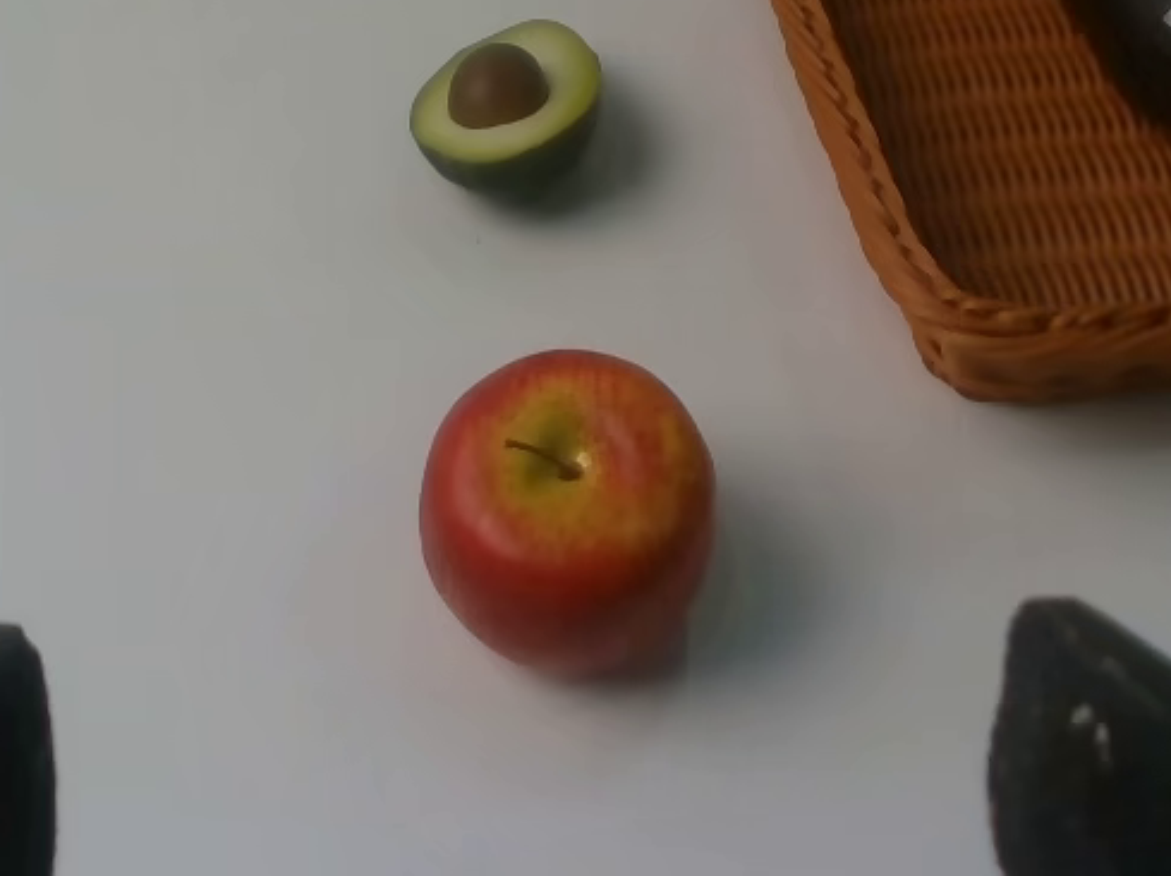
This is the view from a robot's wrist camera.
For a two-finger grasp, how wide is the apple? 7.4 cm
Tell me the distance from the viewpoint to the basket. 52.0 cm
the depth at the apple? 35.3 cm
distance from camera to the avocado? 47.8 cm
